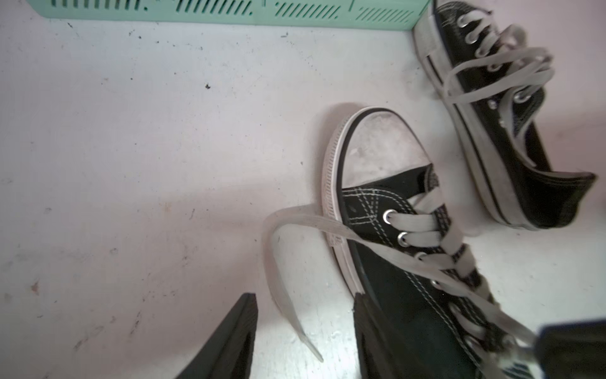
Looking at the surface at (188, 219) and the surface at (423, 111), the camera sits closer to the surface at (188, 219).
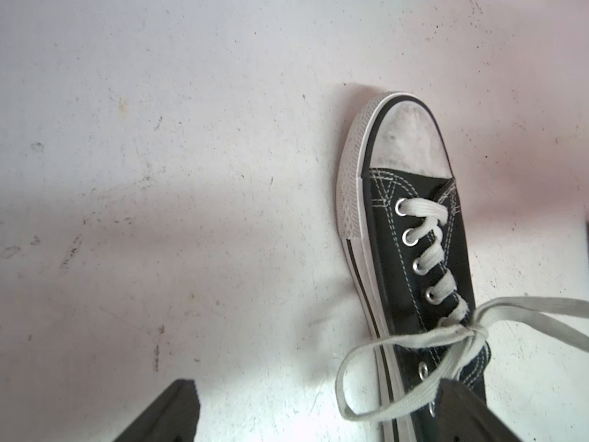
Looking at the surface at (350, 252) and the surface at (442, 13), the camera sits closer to the surface at (350, 252).
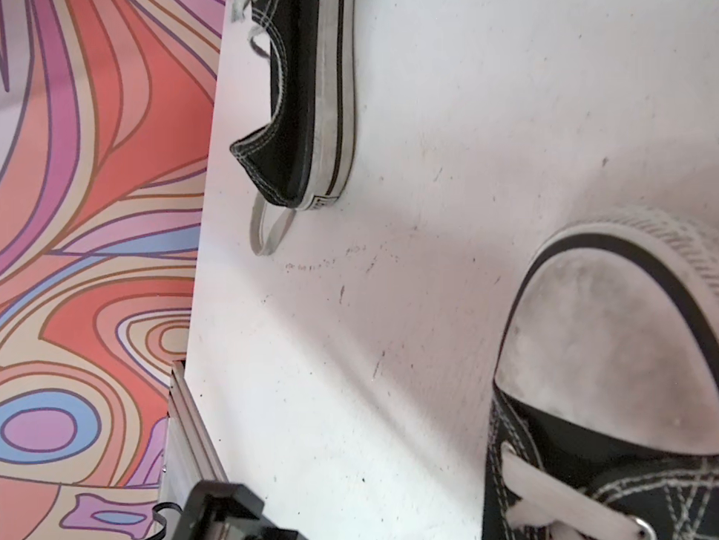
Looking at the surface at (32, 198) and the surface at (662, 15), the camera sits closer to the surface at (662, 15).
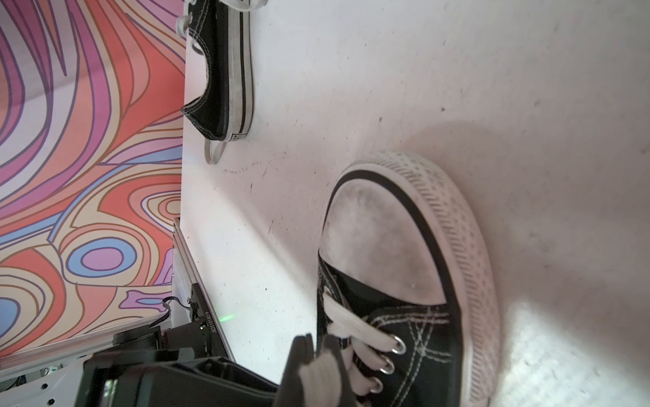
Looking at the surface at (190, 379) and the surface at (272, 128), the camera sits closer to the surface at (190, 379).
